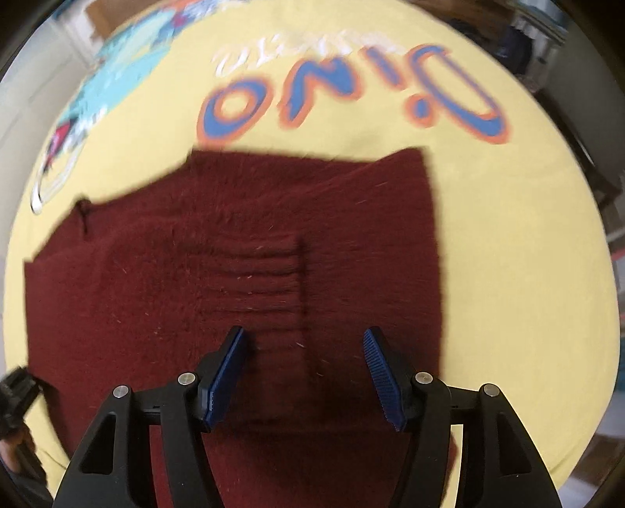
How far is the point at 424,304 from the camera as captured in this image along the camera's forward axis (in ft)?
0.400

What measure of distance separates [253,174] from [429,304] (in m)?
0.143

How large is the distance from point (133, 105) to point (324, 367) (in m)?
0.440

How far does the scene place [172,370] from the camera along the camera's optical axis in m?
0.130

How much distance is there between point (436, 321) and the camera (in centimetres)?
12.0

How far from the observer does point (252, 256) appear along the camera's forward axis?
0.142 metres

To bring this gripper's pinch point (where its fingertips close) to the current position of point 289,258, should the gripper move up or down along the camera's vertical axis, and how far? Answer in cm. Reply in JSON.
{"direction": "up", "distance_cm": 4.1}

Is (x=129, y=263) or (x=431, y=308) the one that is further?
(x=129, y=263)

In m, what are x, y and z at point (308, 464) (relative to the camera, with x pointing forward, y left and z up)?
(0.112, 0.000, -0.124)

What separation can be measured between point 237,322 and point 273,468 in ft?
0.332

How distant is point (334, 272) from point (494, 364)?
140 mm

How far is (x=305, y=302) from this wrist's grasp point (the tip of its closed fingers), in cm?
1.7

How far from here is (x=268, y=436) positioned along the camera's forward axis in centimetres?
11.8

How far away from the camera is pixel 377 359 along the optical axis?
0.093m

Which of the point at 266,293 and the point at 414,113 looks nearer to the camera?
the point at 266,293

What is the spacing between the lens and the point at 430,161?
0.163 metres

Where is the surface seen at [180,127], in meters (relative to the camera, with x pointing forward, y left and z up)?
(0.199, 0.138, 0.147)

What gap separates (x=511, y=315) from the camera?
132 millimetres

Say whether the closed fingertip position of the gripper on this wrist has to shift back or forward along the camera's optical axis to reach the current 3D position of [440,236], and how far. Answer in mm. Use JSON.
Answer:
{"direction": "forward", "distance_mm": 22}

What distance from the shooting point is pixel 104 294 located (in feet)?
0.485

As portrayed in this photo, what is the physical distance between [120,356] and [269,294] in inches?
5.33

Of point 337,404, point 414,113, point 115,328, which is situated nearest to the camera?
point 337,404

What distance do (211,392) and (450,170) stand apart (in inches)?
8.31

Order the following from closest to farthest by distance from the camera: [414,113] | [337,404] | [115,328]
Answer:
[337,404]
[115,328]
[414,113]

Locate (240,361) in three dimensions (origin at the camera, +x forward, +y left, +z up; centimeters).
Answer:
(10.4, 3.3, -4.5)

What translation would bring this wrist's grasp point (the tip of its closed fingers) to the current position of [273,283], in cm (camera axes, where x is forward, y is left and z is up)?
(0.8, 2.2, 2.6)
